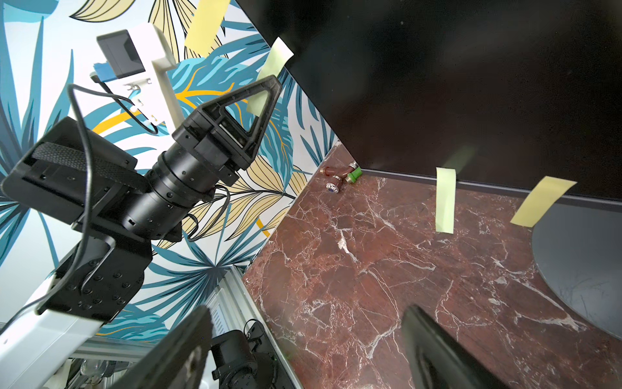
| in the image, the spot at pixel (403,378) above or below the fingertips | Below |
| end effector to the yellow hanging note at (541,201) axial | 13 centimeters |
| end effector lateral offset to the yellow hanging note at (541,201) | 23 centimeters to the right |
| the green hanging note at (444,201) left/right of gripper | Right |
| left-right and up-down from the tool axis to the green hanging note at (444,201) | 16 centimeters to the right and 4 centimeters down |
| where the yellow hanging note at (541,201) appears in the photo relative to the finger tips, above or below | Above |
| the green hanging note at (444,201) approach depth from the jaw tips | 16 centimeters |
